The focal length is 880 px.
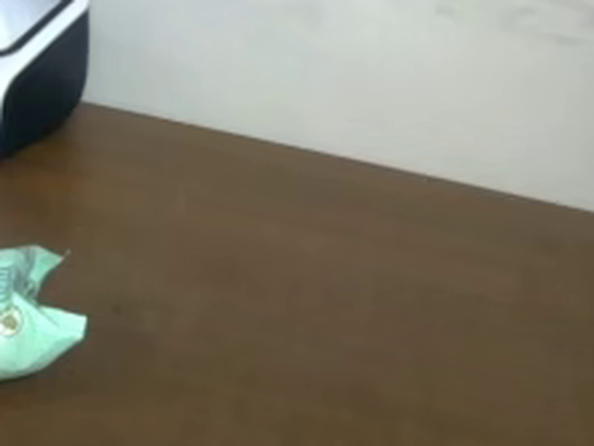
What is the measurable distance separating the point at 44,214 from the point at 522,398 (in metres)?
0.277

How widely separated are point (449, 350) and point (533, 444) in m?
0.073

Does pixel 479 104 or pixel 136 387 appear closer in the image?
pixel 136 387

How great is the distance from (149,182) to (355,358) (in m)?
0.198

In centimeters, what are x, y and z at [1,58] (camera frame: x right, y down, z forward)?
(-17.0, -9.5, 51.6)

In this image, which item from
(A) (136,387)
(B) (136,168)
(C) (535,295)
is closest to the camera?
(A) (136,387)

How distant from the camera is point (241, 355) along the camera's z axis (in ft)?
1.346

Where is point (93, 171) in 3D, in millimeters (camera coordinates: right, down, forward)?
(-126, -31, 551)

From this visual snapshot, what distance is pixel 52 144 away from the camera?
576 millimetres

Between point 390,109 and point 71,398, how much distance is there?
33.5 centimetres

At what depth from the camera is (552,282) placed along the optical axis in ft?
1.712

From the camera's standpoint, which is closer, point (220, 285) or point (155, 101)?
point (220, 285)

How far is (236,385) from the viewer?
389mm

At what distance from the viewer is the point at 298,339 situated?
16.87 inches

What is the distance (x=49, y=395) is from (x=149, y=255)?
0.414 feet

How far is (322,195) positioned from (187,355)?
20.1cm

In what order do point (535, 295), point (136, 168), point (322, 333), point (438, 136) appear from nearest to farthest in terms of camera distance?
point (322, 333), point (535, 295), point (136, 168), point (438, 136)

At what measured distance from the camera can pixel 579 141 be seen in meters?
0.607

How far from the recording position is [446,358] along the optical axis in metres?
0.434

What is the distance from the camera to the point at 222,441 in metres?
0.355

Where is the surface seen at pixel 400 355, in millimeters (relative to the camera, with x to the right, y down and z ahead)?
(52, 66, 430)

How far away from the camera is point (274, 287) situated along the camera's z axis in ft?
1.528
